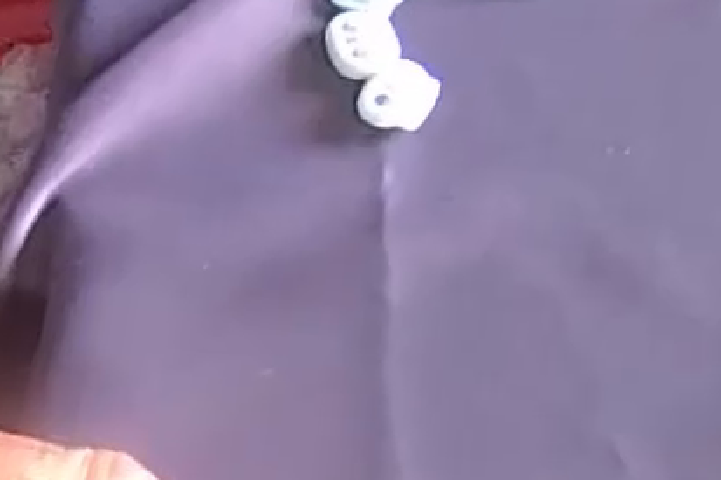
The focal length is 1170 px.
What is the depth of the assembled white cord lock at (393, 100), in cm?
32.2
